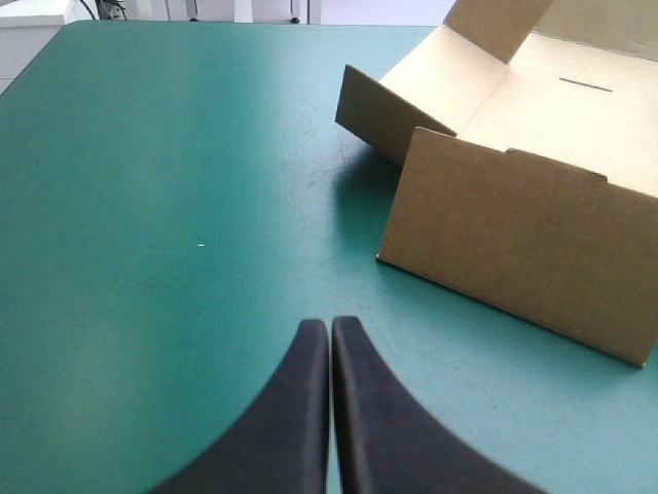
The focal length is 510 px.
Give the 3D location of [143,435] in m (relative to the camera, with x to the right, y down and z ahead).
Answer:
(-0.095, 0.113, 0.270)

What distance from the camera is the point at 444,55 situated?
18.70 inches

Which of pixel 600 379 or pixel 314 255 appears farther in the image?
pixel 314 255

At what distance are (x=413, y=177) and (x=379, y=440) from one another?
27.9 centimetres

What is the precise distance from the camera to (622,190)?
0.283 metres

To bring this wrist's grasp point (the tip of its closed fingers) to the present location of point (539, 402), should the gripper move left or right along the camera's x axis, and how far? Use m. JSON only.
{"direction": "right", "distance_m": 0.120}

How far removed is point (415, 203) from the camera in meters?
0.343

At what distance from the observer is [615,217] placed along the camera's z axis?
0.953 ft

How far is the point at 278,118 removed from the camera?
1.723ft

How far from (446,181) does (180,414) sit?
0.210 metres

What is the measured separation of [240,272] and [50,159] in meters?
0.227

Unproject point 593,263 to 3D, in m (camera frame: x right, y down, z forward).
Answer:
(0.160, 0.025, 0.305)

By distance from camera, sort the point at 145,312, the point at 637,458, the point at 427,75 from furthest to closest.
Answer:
1. the point at 427,75
2. the point at 145,312
3. the point at 637,458

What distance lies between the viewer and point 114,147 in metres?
0.474

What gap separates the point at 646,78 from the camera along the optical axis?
56.0 cm

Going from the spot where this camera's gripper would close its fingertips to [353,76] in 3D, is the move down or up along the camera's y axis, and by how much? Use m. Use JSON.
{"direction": "up", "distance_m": 0.148}

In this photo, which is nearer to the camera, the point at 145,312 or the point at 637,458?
the point at 637,458

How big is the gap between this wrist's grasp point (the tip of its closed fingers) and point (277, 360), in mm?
196

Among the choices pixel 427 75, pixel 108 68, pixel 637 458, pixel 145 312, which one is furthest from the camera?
pixel 108 68

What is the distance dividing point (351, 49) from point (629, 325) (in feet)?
1.582

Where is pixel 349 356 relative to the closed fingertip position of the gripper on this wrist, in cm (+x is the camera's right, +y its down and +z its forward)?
(0.3, -0.6, -2.4)

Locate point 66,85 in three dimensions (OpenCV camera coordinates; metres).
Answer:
(-0.283, -0.149, 0.563)

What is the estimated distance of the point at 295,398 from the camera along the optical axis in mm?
82

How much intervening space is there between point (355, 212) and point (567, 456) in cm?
22.0

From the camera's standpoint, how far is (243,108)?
0.539m

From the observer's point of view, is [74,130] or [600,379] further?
[74,130]

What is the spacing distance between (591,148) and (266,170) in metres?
0.290
